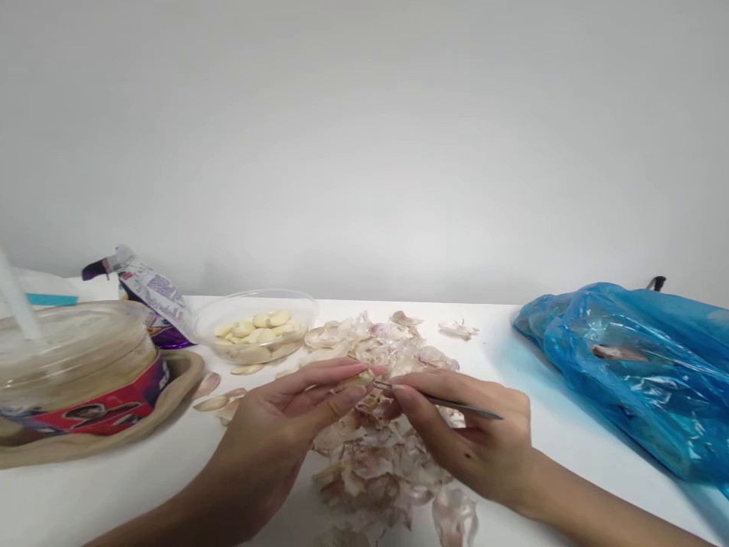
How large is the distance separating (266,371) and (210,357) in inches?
2.99

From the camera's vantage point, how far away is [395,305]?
0.454 m

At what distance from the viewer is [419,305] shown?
46.1 centimetres

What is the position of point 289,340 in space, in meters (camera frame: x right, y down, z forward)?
(-0.083, 0.103, 0.293)

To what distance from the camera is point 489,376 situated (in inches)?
11.41

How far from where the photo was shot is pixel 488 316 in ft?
1.405

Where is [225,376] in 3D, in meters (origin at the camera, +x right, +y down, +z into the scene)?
(-0.152, 0.153, 0.295)

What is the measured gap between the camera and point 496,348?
1.120 feet

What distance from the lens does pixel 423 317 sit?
1.337 feet

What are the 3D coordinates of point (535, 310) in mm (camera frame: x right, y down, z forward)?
(276, 82, 352)

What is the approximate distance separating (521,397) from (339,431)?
171mm

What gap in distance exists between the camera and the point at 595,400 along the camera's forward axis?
22.6 cm

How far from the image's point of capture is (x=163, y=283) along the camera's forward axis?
354 mm

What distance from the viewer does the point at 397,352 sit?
0.303m
